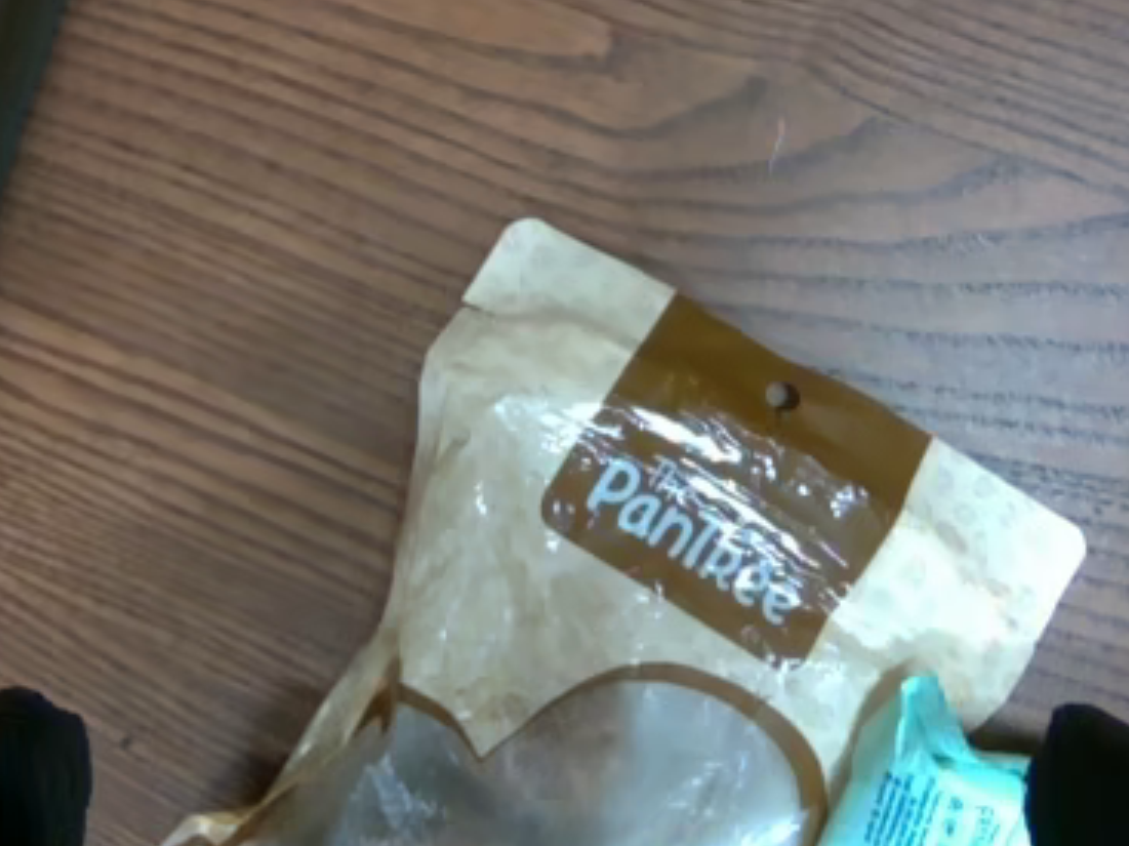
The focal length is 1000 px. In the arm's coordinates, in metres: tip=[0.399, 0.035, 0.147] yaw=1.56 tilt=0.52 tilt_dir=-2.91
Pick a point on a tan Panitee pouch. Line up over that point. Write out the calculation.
Tan Panitee pouch: at (706, 549)
Spot straight below the gripper: (619, 573)
Gap right in the picture ≈ 0.019 m
Gap up in the picture ≈ 0.006 m
Picture right, in the arm's axes = (cos(yaw), sin(yaw)) = (cos(1.56), sin(1.56)) = (0.011, 1.000)
Picture up, in the arm's axes = (-sin(yaw), cos(yaw)) = (-1.000, 0.011)
Move = gap right · picture right + gap up · picture up = 0.019 · (0.011, 1.000) + 0.006 · (-1.000, 0.011) = (-0.006, 0.019) m
New position = tip + move = (0.399, 0.035) + (-0.006, 0.019) = (0.393, 0.054) m
Length of the move = √((-0.006)² + 0.019²) = 0.01992 m
Lined up before moving (within 0.02 m)? 0.01992 < 0.02, so yes
